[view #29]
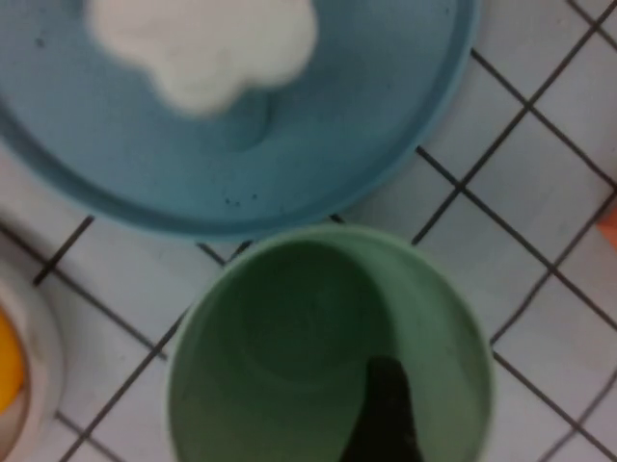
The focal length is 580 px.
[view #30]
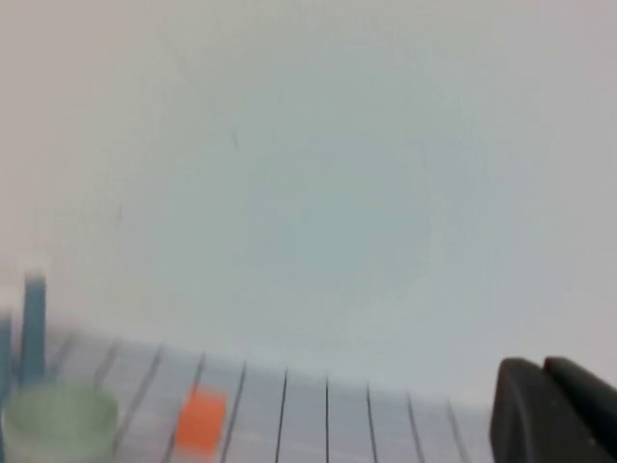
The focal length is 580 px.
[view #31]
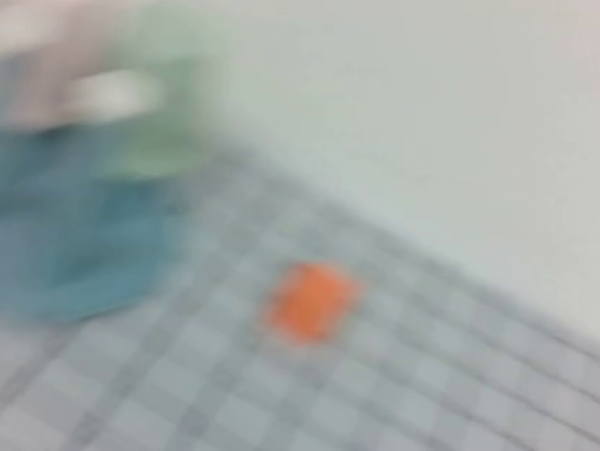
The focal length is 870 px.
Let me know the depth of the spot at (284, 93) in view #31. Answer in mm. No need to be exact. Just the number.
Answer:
639
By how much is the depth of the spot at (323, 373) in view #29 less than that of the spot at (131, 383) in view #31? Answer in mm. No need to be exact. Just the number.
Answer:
264
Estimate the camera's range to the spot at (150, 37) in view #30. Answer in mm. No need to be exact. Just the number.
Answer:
528
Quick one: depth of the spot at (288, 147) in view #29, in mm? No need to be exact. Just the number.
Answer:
223
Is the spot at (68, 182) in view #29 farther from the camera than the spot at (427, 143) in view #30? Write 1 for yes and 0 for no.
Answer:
0
